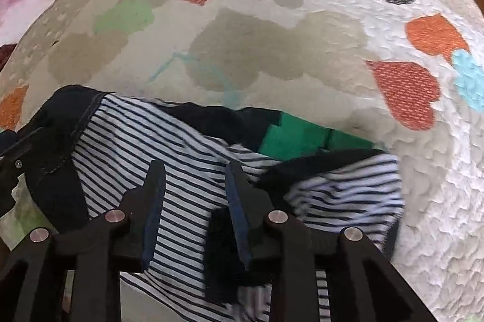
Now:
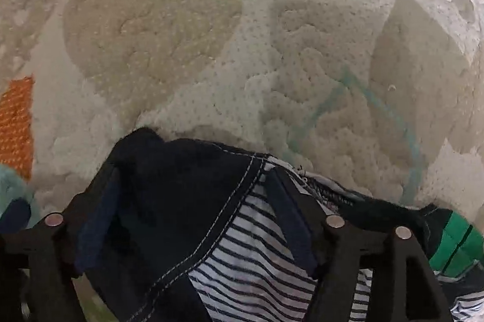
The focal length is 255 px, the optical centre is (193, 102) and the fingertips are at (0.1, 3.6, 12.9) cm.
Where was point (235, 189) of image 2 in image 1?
[88, 107]
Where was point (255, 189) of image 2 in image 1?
[100, 107]
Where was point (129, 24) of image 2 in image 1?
[78, 55]
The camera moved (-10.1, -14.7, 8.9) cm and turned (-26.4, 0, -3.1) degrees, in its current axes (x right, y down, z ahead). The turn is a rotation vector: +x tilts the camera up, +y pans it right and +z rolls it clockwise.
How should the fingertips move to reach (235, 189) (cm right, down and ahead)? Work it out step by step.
In image 1: (88, 107)
Lens distortion: small
Corrected for the turn = (88, 107) rotated by (26.4, 0, 3.1) degrees = (80, -25)
Disparity in y = -25 − 189 = -214 px
Pixels from centre = -25 − 102 = -127 px
Depth = (focal length × move down − pixels from centre × move ahead) / disparity = (255 × (-14.7) − (-127) × 8.9) / (-214) = (-3748.5 − (-1130.3)) / (-214) = -2618.2 / (-214) = 12.2 cm
Right of the camera ≈ 2.2 cm
Down from the camera ≈ 4.4 cm
Offset = (right, down, depth) − fingertips = (2.2, 4.4, 12.2) − (0.1, 3.6, 12.9) = (2.1, 0.8, -0.7) cm
If I closed now, would that point be between the fingertips? maybe
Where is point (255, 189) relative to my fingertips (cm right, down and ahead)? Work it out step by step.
In image 1: (100, 107)
Lens distortion: small
Corrected for the turn = (100, 107) rotated by (26.4, 0, 3.1) degrees = (93, -24)
Disparity in y = -24 − 189 = -213 px
Pixels from centre = -24 − 102 = -126 px
Depth = (focal length × move down − pixels from centre × move ahead) / disparity = (255 × (-14.7) − (-126) × 8.9) / (-213) = (-3748.5 − (-1121.4)) / (-213) = -2627.1 / (-213) = 12.3 cm
Right of the camera ≈ 3.2 cm
Down from the camera ≈ 4.5 cm
Offset = (right, down, depth) − fingertips = (3.2, 4.5, 12.3) − (0.1, 3.6, 12.9) = (3.1, 0.9, -0.6) cm
If I closed now, would that point be between the fingertips? maybe
